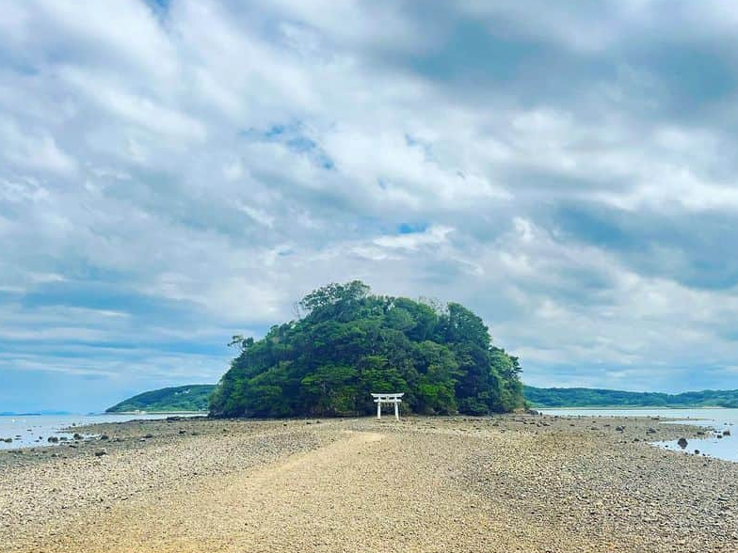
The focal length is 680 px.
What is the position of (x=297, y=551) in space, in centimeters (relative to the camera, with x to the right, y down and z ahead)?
(-131, 509, 1276)

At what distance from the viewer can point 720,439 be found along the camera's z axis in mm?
51173

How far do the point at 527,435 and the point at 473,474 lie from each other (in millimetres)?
19815

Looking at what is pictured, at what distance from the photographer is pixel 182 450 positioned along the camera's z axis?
34250mm

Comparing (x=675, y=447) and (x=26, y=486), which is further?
(x=675, y=447)

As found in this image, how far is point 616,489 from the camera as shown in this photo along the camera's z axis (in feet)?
66.3

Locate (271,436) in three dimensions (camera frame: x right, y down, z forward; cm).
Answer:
(-581, 964, 4107)

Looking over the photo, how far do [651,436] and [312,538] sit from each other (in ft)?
138

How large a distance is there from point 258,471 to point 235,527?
9.80 metres

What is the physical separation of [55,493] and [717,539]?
708 inches

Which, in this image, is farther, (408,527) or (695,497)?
(695,497)

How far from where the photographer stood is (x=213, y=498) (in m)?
18.7

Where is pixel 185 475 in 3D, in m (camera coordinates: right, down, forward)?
(-6.41, 7.01, 24.16)

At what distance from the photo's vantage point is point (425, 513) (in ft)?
53.9

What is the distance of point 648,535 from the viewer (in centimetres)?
1435

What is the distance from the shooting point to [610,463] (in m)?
27.5

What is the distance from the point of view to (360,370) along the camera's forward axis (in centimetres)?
7443

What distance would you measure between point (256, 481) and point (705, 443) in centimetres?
3674

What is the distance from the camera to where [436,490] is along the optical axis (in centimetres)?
1982

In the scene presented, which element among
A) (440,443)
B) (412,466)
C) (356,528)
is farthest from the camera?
(440,443)

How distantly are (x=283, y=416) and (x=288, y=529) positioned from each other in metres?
64.4

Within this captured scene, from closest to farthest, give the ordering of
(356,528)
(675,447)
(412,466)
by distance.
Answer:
(356,528) → (412,466) → (675,447)

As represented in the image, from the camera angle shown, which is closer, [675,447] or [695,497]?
[695,497]
